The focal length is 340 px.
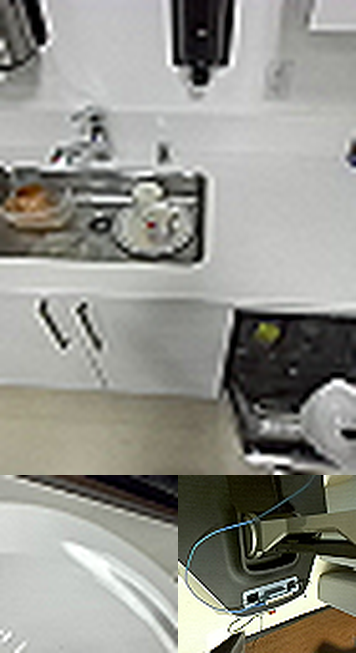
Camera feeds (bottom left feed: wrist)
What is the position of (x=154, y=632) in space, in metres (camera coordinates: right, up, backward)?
(0.034, -0.037, -0.175)

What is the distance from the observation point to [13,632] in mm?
235

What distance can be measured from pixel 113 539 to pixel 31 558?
52mm

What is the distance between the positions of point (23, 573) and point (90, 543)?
4.7 centimetres

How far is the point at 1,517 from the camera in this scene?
22.5cm

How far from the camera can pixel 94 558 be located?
8.06 inches

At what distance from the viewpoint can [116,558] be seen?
0.203m

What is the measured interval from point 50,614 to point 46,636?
0.61 inches

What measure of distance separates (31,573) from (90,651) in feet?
0.205

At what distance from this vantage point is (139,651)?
188 millimetres

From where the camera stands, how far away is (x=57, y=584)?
0.222 m

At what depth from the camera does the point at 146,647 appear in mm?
182

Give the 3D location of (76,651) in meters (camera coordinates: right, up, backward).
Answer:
(-0.008, -0.056, -0.218)

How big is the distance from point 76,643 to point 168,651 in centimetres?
7.3

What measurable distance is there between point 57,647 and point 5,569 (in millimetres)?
60

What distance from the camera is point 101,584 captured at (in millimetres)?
205

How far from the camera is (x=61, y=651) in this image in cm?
22.2

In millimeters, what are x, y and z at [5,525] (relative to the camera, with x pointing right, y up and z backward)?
(-50, 24, -222)
